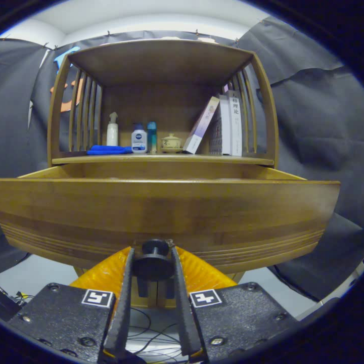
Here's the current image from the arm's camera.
Prompt: Please verify whether the lens is less than 24 centimeters from the small lidded pot at (171,143). (yes/no)
Response: No

Prompt: Does the camera see the wooden drawer at (161,212) at a greater distance than the blue cloth at (109,150)? (yes/no)
Response: No

Prompt: what is distance of the white spray bottle at (112,130) to the camera
Response: 57 centimeters

